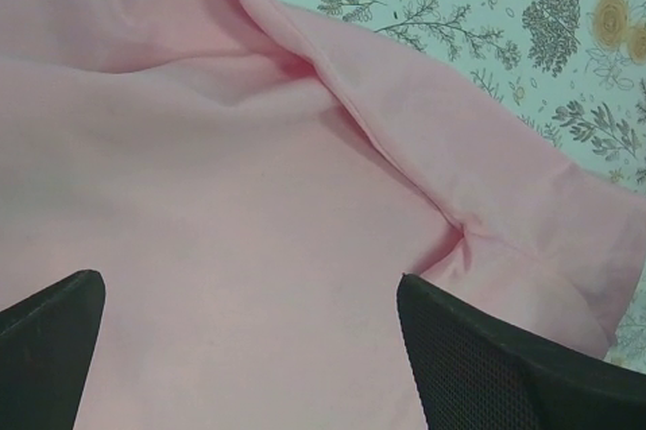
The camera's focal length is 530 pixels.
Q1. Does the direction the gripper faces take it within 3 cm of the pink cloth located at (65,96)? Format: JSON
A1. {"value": false}

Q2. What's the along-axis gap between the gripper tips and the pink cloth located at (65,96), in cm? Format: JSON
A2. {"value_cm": 9.6}

